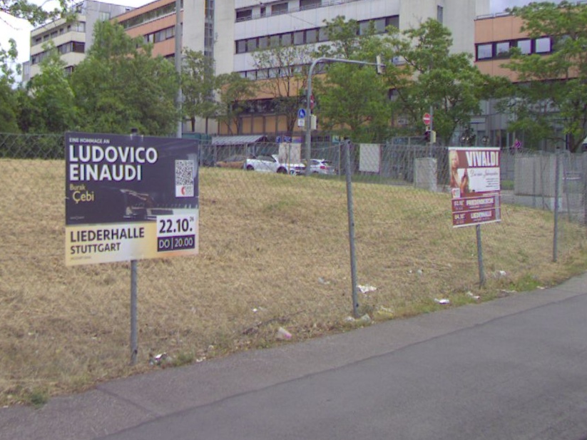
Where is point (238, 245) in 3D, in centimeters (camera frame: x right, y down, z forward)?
(-69, 31, 893)

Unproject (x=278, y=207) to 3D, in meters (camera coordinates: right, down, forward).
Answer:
(-0.26, -0.18, 11.58)

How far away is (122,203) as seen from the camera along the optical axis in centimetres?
473

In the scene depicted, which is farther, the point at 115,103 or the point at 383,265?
the point at 115,103

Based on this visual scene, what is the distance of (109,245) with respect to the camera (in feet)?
15.2

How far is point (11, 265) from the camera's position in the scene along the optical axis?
21.5 ft

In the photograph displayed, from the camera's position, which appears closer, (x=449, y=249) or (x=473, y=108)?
(x=449, y=249)

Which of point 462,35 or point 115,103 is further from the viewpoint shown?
point 462,35

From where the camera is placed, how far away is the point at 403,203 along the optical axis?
1399 centimetres

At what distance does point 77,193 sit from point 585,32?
5515 centimetres

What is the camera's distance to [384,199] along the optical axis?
14300 mm

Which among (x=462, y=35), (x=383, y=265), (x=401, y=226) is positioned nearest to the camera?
(x=383, y=265)

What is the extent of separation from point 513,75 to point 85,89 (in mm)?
48128

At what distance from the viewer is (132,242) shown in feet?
15.8

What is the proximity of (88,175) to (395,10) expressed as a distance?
7438cm

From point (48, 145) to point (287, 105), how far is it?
47235 mm

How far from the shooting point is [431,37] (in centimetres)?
6276

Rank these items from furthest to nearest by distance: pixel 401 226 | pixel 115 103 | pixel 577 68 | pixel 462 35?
pixel 462 35 → pixel 577 68 → pixel 115 103 → pixel 401 226

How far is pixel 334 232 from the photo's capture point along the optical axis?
10.5m

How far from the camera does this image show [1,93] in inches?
1027

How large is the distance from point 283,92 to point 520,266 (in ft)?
214

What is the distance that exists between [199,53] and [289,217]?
68886 mm

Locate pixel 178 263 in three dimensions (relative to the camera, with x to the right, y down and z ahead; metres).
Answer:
(-1.25, 0.47, 7.73)
